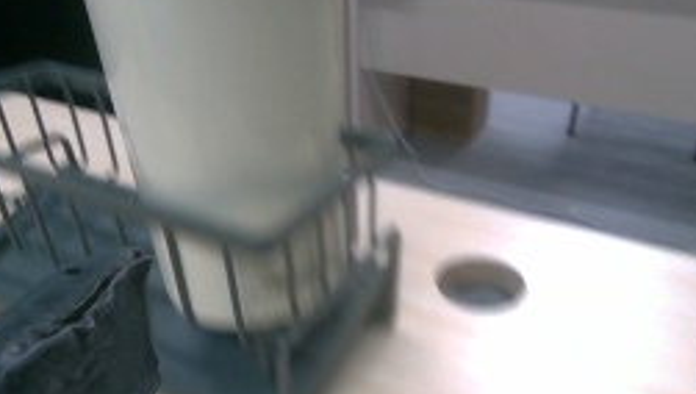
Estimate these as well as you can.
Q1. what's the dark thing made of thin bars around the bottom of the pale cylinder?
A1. it's a wire rack or basket.

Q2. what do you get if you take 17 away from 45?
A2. 45 minus 17 is 28.

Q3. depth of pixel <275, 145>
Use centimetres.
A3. Roughly 20.1 centimetres from the viewpoint.

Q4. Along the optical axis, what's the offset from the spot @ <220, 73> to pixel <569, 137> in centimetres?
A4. 192.6 centimetres more distance.

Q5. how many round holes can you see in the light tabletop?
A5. just one

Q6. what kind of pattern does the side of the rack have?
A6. thin vertical bars

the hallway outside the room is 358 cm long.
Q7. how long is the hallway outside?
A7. the hallway is 358 cm long.

